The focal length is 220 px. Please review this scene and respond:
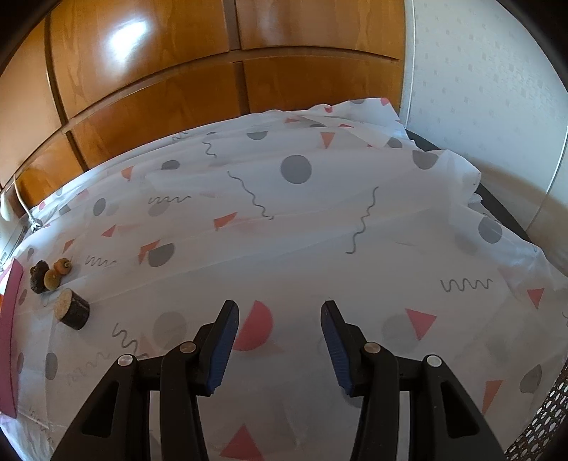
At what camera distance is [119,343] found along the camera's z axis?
129mm

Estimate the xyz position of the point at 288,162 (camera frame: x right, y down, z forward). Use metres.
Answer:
(0.010, -0.084, 0.206)

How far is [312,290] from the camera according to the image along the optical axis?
0.152 m

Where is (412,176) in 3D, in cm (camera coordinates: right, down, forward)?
(13.2, -7.1, 17.9)

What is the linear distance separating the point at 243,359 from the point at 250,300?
43 millimetres

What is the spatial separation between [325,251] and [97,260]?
0.252m

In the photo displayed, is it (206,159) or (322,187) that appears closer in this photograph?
(322,187)

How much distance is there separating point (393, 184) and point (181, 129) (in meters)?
0.386

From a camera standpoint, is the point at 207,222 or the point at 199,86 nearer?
the point at 207,222

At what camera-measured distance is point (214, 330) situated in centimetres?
8.7

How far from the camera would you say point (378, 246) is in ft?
0.564

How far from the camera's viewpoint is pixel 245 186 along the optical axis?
228 millimetres

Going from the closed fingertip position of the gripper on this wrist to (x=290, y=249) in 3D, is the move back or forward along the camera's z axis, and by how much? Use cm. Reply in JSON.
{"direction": "forward", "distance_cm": 4.8}

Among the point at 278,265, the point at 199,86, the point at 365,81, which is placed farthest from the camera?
the point at 365,81

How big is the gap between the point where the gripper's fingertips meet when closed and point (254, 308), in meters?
0.026

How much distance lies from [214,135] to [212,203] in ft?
0.604

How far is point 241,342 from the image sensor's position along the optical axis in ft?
0.428

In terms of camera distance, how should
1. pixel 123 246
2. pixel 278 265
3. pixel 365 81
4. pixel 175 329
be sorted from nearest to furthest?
pixel 175 329 < pixel 278 265 < pixel 123 246 < pixel 365 81

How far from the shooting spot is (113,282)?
16.8cm

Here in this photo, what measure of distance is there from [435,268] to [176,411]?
199 millimetres

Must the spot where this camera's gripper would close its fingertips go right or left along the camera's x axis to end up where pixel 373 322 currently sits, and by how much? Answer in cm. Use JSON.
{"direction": "right", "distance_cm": 6.3}

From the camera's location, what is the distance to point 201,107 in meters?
0.333

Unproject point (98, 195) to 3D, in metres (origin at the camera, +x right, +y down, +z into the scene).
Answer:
(-0.294, -0.084, 0.257)

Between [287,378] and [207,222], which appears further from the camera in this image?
[207,222]

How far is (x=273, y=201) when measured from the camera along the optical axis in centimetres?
22.0

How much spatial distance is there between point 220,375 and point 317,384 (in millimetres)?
66

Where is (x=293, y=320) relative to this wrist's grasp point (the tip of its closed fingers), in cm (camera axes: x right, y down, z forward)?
(0.8, 1.2, 1.0)
